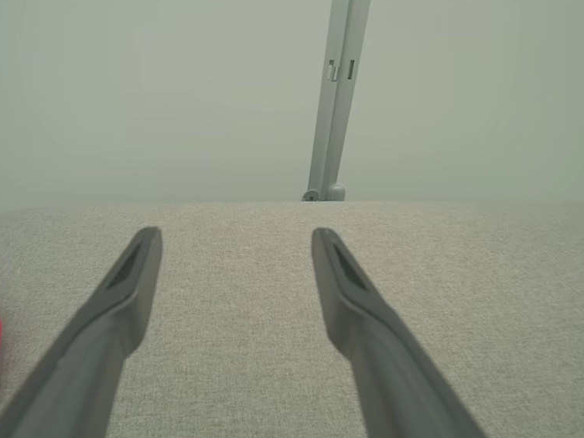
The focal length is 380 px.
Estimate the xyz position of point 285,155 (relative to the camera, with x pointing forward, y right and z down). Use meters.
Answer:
(0.781, -0.015, -0.129)

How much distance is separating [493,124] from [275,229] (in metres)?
0.64

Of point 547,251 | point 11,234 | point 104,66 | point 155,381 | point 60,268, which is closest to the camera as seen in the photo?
point 155,381

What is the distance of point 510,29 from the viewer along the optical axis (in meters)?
0.76

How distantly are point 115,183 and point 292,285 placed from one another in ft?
1.77

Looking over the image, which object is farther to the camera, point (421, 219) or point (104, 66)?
point (104, 66)

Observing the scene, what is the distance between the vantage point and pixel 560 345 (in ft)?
1.06

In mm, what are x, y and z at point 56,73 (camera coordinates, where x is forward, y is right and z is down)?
(603, -411, -258)

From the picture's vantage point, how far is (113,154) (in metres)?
0.69

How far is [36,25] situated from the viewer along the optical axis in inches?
22.08

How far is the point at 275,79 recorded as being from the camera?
2.303ft

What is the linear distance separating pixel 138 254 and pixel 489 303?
13.42 inches

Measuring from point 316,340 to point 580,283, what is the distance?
276mm

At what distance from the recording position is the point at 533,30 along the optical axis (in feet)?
2.53

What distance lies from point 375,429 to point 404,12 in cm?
77.5

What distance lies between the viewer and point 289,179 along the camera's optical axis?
81.0cm

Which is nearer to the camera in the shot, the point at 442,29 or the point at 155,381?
the point at 155,381

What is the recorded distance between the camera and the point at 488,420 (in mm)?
259

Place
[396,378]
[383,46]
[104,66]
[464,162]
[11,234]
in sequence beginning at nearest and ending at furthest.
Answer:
[396,378] < [11,234] < [104,66] < [383,46] < [464,162]

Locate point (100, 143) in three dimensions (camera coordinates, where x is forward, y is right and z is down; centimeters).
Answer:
(67.9, -36.8, -14.7)

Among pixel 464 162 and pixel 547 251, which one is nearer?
pixel 547 251

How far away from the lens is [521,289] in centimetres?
37.8

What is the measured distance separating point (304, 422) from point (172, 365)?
0.09 m
